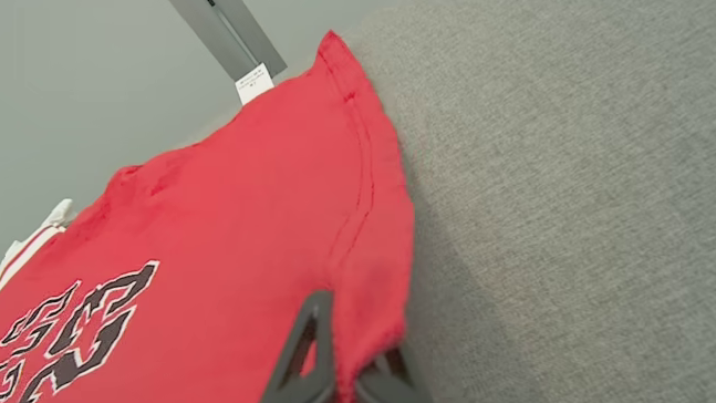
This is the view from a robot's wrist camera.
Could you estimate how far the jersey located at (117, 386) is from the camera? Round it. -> I'd say 20 centimetres.
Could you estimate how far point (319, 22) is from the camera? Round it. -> I'd say 60 centimetres.
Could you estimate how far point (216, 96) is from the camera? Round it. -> I'd say 64 centimetres.
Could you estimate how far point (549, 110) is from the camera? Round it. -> I'd say 22 centimetres.
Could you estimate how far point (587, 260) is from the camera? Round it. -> I'd say 17 centimetres.
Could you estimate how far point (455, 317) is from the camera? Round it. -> I'd say 18 centimetres.
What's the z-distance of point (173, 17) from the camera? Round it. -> That's 59 centimetres.
